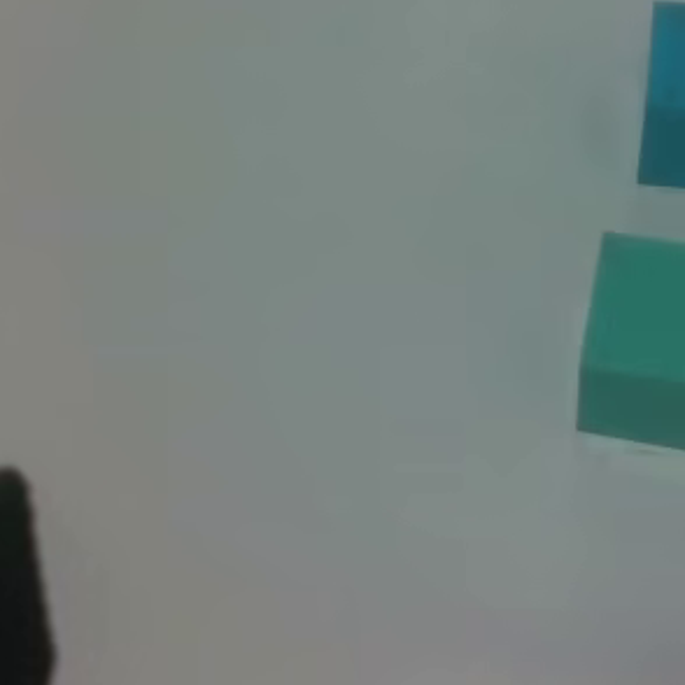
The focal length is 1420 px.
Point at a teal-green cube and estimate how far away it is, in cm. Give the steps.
Location: (669, 308)
Edge pixels: (652, 443), (682, 243)
Size in the image = sqrt((682 - 652)^2 + (443 - 243)^2) = 202 px
Actual size ≈ 5.4 cm
Distance = focal length * actual size / size in the image = 1420 * 5.4 / 202 = 38.0 cm
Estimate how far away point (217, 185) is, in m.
0.437
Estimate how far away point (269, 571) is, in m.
0.362
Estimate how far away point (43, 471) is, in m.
0.380
